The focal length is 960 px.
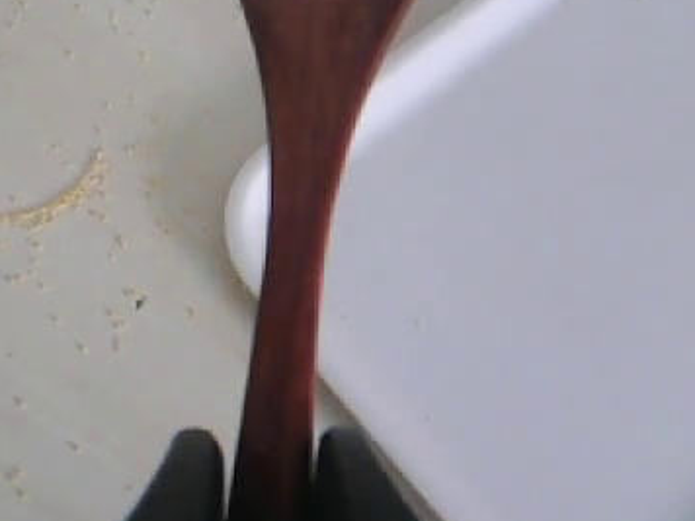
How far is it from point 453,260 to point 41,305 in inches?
5.14

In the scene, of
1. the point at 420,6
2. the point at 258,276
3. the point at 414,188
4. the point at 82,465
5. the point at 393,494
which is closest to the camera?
the point at 393,494

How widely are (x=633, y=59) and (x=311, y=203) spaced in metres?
0.29

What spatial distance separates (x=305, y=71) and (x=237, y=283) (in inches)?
7.40

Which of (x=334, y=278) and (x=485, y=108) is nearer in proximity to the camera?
(x=334, y=278)

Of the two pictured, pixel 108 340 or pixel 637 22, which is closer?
pixel 108 340

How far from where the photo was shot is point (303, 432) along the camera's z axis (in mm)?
101

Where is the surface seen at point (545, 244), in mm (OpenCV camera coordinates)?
(66, -5, 328)

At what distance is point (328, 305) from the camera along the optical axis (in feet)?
0.98

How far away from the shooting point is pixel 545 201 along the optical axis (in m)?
0.33

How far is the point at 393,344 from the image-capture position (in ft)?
0.98

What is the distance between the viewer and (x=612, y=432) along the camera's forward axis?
1.024 feet

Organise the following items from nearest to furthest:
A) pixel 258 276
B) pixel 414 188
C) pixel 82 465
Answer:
pixel 82 465
pixel 258 276
pixel 414 188

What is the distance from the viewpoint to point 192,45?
0.32m

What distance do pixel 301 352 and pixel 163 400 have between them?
0.18m

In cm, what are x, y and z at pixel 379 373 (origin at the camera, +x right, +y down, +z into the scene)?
(1.0, 3.4, 29.5)

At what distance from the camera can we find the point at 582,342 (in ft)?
1.05

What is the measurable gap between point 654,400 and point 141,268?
0.555ft

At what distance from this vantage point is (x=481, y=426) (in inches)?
11.79

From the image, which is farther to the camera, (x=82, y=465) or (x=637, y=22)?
(x=637, y=22)

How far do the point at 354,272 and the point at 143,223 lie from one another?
0.07 meters

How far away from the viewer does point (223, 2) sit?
1.061 feet

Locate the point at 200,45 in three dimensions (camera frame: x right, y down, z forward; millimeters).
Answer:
(-49, -71, 316)
